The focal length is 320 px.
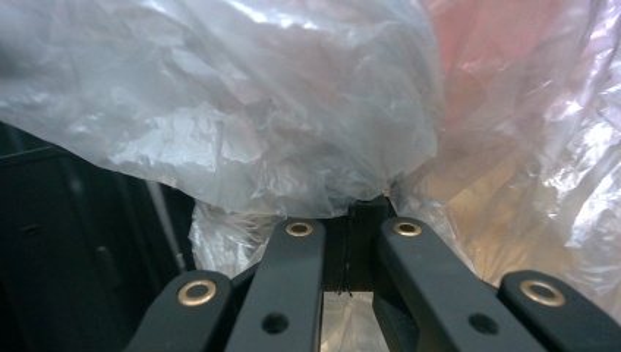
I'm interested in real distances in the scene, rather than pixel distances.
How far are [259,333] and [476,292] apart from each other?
0.036 metres

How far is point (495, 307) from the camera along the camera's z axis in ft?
0.161

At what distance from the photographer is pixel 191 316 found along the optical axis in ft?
0.166

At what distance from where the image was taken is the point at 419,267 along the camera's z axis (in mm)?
59

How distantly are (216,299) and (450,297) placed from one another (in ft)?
0.128

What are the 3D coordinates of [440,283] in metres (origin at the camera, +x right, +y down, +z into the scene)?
(0.023, 0.019, 0.055)

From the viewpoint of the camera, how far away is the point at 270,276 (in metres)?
0.059

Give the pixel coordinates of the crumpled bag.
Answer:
[279, 110]

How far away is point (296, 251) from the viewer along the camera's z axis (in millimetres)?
66

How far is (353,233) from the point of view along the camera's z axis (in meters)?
0.083

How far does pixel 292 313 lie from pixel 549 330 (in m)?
0.039

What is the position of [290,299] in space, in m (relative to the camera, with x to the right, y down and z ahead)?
(-0.003, 0.021, 0.053)

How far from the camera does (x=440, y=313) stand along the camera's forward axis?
49 mm

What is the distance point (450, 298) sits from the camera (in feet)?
0.169
